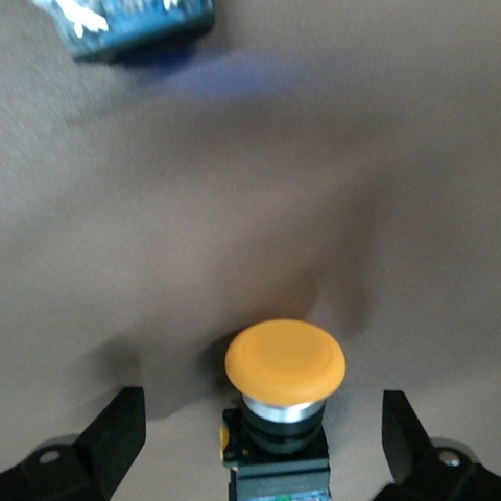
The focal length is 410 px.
[request] Before I do anything, I need to know how wide the yellow button at pixel x=282, y=362 is.
[reply] 3.8 cm
